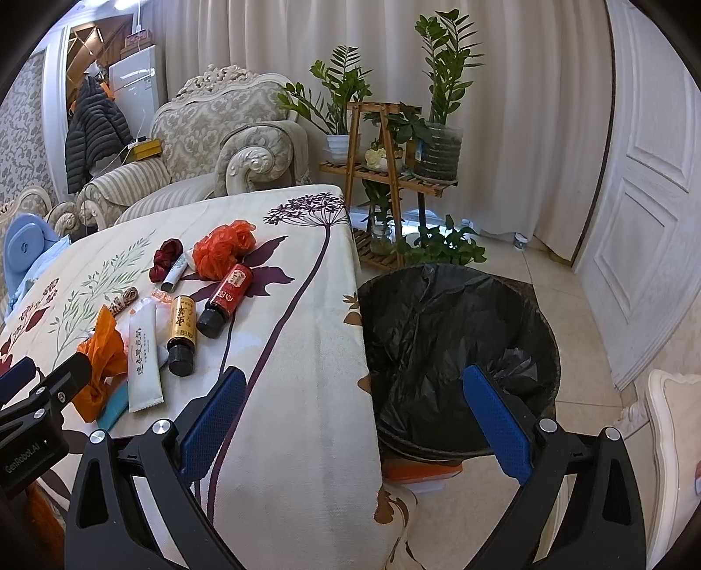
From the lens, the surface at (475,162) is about 129.8 centimeters away.
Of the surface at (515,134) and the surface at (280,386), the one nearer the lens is the surface at (280,386).
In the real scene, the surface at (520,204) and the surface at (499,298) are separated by 138.7 centimeters, point to point.
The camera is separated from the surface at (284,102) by 92.1 centimeters.
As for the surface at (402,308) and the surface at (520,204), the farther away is the surface at (520,204).
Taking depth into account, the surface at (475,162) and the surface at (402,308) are 136.3 centimeters apart.
